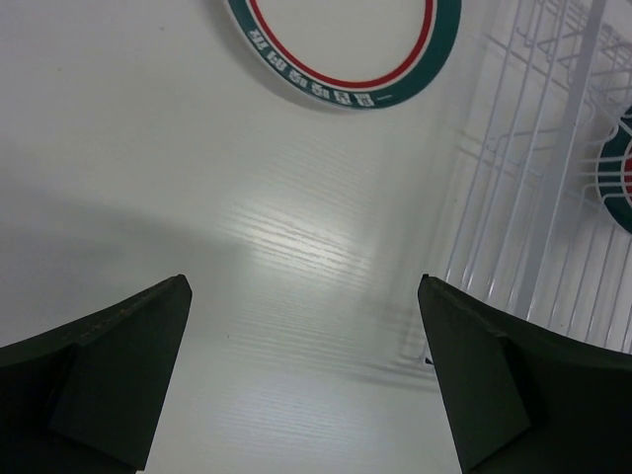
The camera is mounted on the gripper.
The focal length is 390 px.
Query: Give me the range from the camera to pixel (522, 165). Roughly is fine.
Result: Close to 37 centimetres.
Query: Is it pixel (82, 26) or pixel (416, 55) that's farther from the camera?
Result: Pixel (416, 55) is further.
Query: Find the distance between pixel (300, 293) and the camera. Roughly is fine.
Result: 29 centimetres from the camera.
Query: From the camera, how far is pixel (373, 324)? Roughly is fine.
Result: Roughly 32 centimetres.
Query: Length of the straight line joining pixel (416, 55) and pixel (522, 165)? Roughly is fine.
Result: Close to 16 centimetres.
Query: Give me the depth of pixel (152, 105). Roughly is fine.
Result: I'd estimate 25 centimetres.
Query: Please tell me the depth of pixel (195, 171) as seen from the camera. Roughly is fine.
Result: Looks like 26 centimetres.
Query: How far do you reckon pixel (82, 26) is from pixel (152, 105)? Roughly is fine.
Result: About 6 centimetres.
